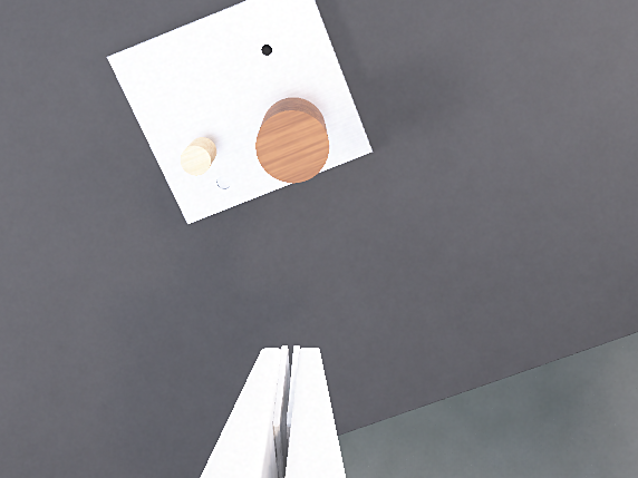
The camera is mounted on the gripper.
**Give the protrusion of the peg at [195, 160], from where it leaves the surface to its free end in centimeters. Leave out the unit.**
3.3

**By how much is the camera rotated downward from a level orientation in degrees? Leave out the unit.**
71

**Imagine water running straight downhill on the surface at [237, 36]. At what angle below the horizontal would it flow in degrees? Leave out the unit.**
0

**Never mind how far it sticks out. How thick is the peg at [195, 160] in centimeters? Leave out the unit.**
2.1

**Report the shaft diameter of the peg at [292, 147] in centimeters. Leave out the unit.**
4.6

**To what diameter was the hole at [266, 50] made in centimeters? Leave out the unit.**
0.8

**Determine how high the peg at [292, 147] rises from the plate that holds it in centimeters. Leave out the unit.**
6.7

